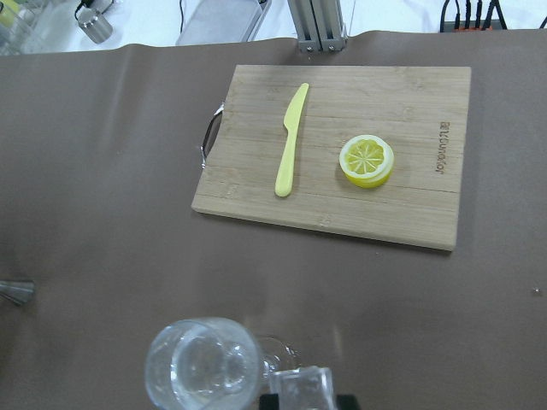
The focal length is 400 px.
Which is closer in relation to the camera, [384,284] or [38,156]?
[384,284]

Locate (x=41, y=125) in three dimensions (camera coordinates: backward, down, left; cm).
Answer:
(-70.9, -14.0, 41.9)

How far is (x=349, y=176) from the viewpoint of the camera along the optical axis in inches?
18.52

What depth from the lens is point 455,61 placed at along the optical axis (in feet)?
1.712

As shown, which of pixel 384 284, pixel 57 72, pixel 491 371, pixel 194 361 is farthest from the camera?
pixel 57 72

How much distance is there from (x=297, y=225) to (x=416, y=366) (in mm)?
201

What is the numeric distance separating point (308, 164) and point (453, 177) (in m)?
0.172

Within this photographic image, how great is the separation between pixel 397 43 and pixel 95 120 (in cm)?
50.0

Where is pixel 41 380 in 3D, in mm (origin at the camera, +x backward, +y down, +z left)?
(-517, 233, 307)

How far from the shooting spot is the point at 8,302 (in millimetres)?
580

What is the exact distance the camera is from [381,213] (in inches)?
18.06

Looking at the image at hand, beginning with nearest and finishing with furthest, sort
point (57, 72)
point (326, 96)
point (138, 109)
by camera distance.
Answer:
point (326, 96) < point (138, 109) < point (57, 72)

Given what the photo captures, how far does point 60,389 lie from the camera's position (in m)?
0.506

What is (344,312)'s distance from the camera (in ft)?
1.456

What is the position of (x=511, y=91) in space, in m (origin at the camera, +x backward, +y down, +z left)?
(-0.486, -0.138, -0.292)

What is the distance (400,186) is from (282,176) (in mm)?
144

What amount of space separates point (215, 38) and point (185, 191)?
0.364 m

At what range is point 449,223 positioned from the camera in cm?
43.3

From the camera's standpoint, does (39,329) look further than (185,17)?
No

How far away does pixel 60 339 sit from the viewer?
53.3 cm

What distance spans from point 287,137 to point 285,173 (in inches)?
2.14

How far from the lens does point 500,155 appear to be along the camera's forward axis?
460 millimetres

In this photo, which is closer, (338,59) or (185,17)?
(338,59)
